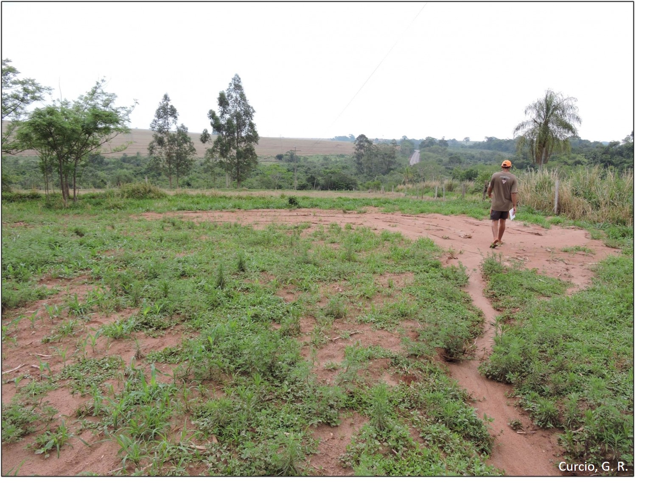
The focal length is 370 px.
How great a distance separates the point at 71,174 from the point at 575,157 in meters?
28.4

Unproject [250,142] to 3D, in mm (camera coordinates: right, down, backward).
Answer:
(-5694, -7527, -27969)

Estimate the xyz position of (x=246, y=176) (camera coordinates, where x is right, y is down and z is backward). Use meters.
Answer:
(-6.39, -5.27, -29.88)

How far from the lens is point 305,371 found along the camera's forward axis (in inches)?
115

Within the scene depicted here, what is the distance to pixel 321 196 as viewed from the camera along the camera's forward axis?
19.0 metres

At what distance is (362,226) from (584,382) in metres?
6.67

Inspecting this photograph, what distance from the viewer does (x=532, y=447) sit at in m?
2.46

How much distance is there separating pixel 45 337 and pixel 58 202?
11747 millimetres

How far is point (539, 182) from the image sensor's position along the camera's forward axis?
12055 millimetres

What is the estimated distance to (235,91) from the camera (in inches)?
1049

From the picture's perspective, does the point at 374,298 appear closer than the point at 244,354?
No

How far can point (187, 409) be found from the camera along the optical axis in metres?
2.55

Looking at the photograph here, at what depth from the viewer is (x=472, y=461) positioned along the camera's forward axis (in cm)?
224

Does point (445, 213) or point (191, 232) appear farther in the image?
point (445, 213)

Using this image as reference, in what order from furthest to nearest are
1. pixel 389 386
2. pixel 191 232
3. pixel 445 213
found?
pixel 445 213 → pixel 191 232 → pixel 389 386

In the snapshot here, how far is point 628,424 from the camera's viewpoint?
231cm

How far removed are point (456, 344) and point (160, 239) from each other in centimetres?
560

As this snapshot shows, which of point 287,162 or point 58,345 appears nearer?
point 58,345

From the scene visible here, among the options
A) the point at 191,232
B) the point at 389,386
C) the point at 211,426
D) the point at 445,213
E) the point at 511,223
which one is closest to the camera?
the point at 211,426

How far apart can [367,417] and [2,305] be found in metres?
3.85

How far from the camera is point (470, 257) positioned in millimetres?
6441

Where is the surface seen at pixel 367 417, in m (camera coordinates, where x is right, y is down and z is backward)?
(0.30, 1.24, -2.58)

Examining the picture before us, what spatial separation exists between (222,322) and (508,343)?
2.77 m
